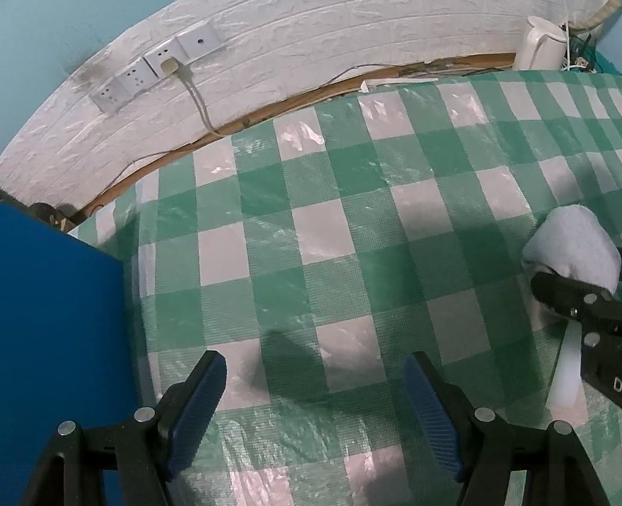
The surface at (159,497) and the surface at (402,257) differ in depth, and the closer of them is the surface at (159,497).
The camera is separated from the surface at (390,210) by 7 inches.
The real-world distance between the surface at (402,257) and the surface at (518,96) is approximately 7 inches.
